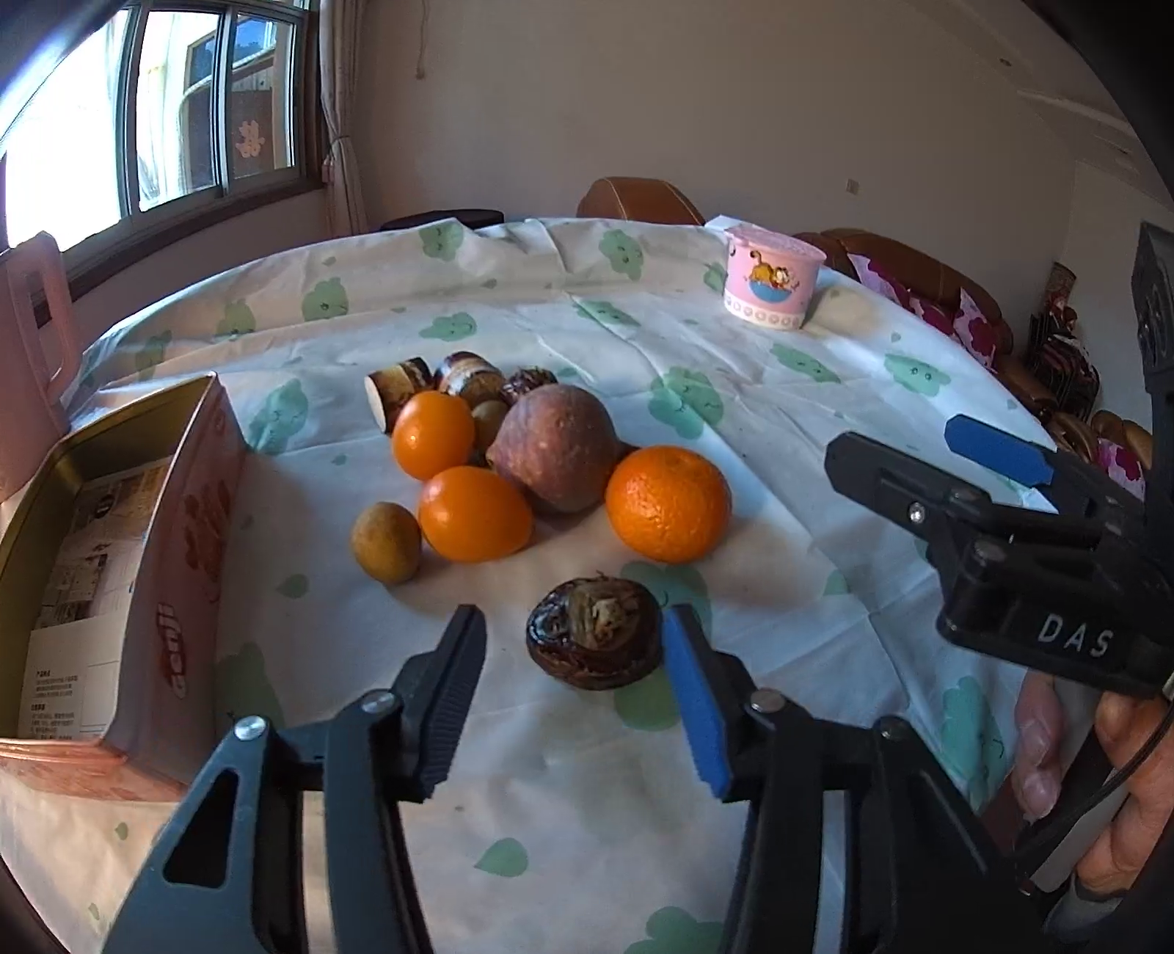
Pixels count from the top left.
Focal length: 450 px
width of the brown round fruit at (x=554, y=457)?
4.4 centimetres
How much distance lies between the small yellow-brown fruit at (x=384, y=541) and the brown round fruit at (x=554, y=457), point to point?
6.4 centimetres
